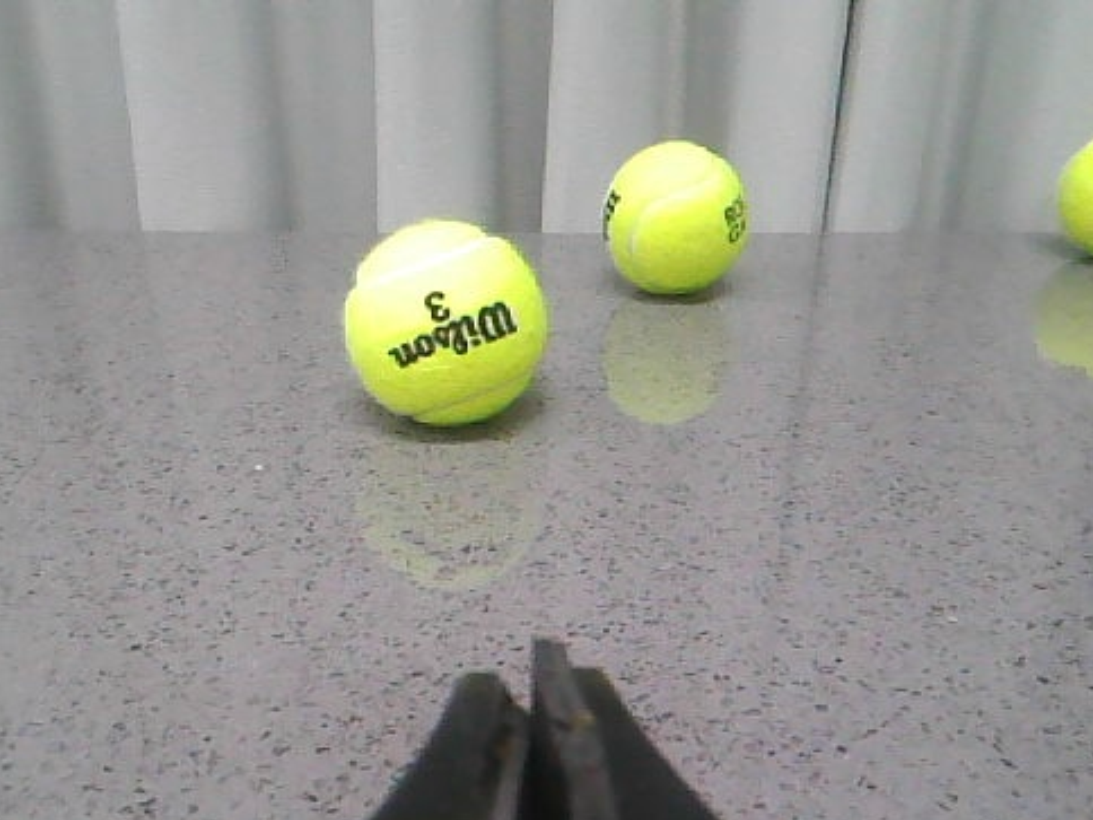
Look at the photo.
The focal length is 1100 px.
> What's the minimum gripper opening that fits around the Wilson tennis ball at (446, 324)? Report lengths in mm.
69 mm.
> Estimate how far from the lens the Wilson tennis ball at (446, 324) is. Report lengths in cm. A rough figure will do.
36 cm.
